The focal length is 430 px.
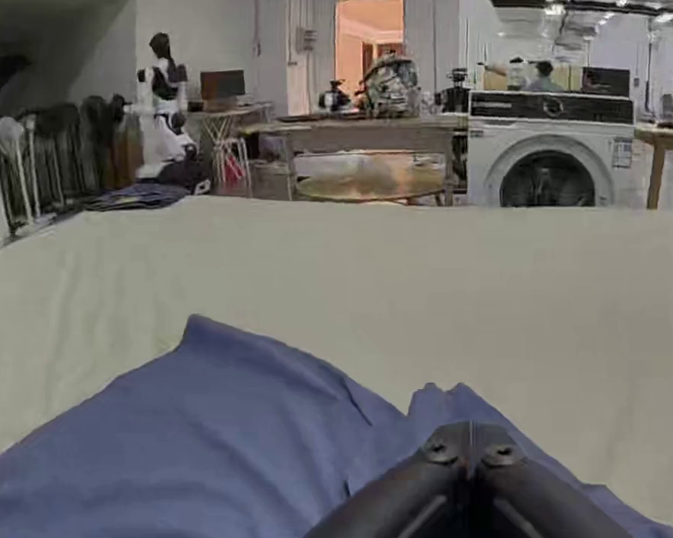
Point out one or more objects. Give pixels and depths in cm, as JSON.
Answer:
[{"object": "shirt", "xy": [181, 442], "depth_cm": 37.7}]

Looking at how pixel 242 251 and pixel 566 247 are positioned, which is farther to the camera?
pixel 242 251

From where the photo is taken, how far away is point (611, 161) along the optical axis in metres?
1.206

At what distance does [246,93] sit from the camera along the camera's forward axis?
20.094ft

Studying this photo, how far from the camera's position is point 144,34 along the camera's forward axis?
177.73 inches

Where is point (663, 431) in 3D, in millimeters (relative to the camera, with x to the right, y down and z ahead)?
(269, 151, 281)

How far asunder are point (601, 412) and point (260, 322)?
0.421 metres

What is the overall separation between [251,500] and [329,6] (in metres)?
7.051

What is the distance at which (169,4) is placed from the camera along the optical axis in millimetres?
4691

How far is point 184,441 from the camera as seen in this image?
37.9cm

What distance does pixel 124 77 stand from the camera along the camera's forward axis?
15.259ft

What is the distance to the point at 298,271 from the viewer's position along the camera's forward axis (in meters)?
0.726

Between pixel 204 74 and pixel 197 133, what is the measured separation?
3.425ft

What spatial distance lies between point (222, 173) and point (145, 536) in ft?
14.771

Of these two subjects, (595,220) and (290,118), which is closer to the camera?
(595,220)

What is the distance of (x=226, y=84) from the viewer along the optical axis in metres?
5.412

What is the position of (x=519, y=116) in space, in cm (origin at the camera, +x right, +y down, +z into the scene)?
(58.9, -51.2, 128.3)

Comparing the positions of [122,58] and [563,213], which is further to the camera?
[122,58]
